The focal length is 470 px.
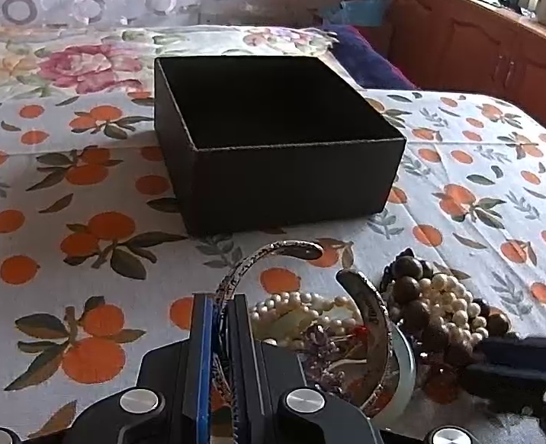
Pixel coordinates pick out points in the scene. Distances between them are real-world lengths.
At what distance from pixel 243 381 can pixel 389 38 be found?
2102 millimetres

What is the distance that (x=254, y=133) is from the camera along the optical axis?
13.88 inches

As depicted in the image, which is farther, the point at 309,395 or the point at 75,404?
the point at 75,404

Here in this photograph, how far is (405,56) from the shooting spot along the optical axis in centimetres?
188.8

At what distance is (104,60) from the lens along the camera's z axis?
3.604 feet

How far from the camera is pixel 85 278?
221 millimetres

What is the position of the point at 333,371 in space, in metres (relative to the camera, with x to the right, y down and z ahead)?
(0.025, 0.060, 0.183)

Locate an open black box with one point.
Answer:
(274,138)

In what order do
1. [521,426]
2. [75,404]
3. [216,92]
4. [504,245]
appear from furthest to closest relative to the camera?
1. [216,92]
2. [504,245]
3. [521,426]
4. [75,404]

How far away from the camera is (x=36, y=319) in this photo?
0.642 feet

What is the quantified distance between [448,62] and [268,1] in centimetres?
93.8

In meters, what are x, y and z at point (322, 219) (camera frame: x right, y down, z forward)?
(0.029, -0.001, 0.278)

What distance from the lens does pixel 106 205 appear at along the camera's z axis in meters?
0.27

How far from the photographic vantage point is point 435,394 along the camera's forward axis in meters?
0.20

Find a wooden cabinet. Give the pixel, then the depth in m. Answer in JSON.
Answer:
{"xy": [526, 62], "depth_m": 1.339}

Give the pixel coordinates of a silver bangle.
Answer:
(259, 264)

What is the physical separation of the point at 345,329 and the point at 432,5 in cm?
185.3

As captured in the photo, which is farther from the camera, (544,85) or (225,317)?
(544,85)

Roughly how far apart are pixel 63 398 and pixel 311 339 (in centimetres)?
10.6

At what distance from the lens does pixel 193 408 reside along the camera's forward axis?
0.08 m
